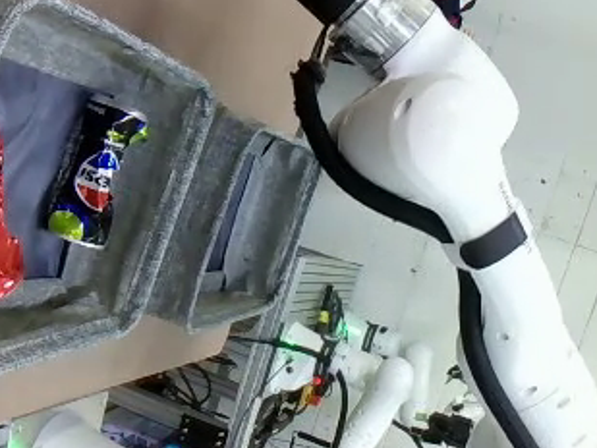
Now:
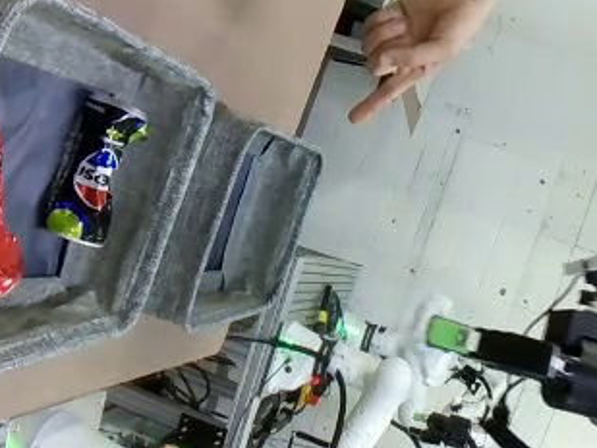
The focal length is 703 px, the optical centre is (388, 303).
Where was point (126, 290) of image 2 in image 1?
[128, 291]
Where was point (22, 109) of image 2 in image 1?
[23, 111]
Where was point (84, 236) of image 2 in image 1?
[85, 237]
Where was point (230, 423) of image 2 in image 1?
[232, 424]
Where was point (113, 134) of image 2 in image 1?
[113, 135]
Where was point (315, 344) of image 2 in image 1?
[317, 345]
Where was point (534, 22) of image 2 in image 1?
[534, 22]
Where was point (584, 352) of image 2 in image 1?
moved
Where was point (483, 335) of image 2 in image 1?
moved
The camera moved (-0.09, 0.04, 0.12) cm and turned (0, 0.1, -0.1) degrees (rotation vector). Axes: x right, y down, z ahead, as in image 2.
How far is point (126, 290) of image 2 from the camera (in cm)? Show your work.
In image 1: (128, 291)
Lens distortion: too large to triangulate
Depth by eye ≈ 56.7 cm
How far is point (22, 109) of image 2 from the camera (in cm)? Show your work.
In image 1: (23, 111)
Lens distortion: too large to triangulate
Depth by eye ≈ 42.6 cm
